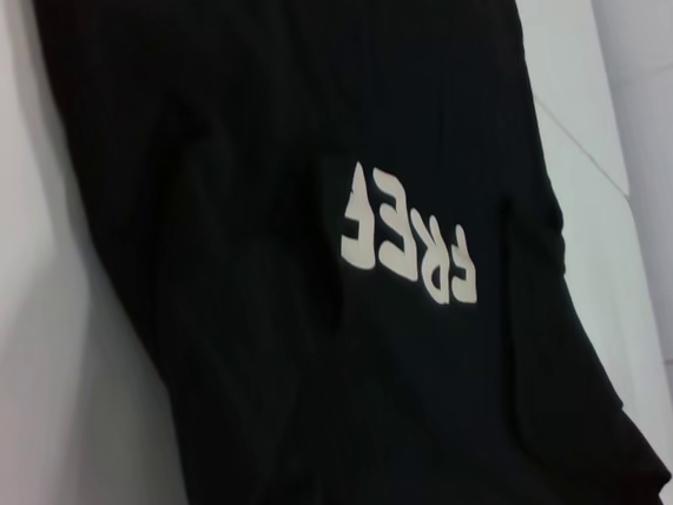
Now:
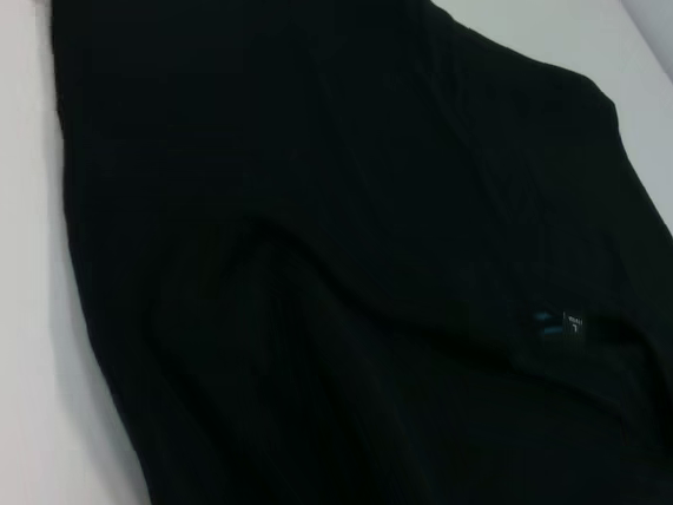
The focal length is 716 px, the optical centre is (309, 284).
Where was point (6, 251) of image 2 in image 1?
out of view
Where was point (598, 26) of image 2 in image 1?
out of view
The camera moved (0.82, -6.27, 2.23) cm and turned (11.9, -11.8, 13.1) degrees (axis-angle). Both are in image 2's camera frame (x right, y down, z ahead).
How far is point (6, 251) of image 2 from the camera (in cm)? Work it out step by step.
Same point in image 1: out of view, so can't triangulate
Estimated depth ~ 20.7 cm
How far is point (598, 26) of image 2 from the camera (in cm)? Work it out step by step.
Same point in image 1: out of view, so can't triangulate
Estimated depth ~ 82.0 cm
